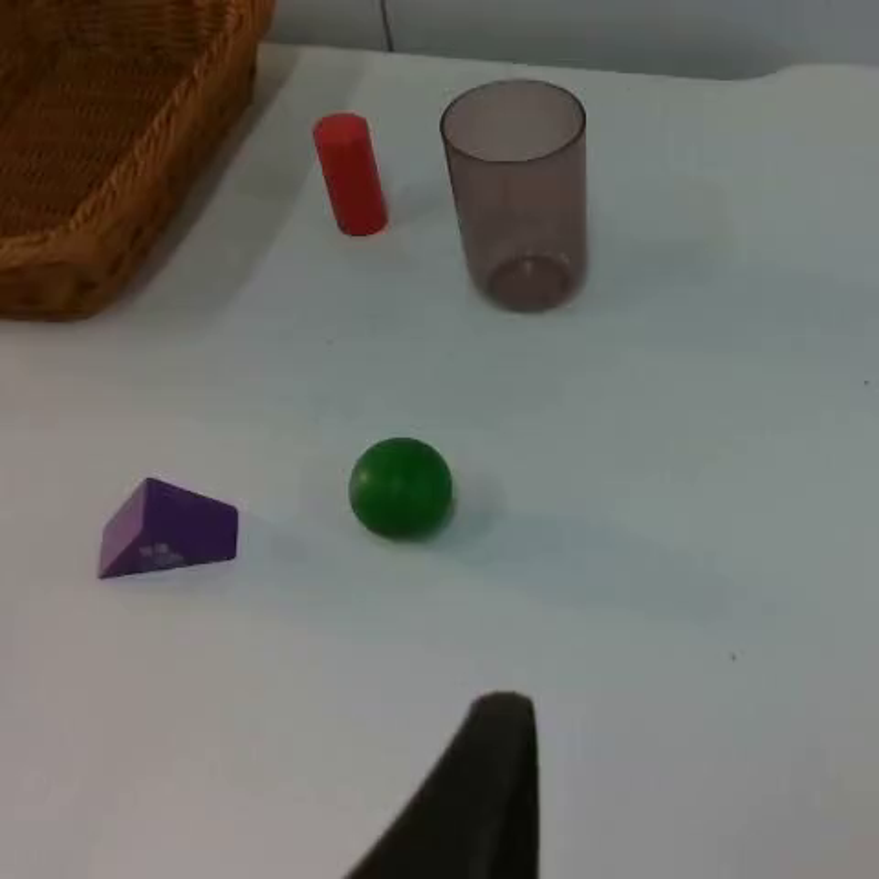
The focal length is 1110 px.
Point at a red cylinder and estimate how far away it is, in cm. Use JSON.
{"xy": [343, 132], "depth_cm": 59.1}
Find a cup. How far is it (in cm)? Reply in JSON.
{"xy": [515, 132], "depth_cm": 55.3}
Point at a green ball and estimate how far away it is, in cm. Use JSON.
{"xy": [400, 480], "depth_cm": 46.6}
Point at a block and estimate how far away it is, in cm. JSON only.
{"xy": [169, 526], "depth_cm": 46.6}
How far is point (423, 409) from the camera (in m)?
0.542
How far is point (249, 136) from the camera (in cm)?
70.3
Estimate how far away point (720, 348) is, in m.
0.563
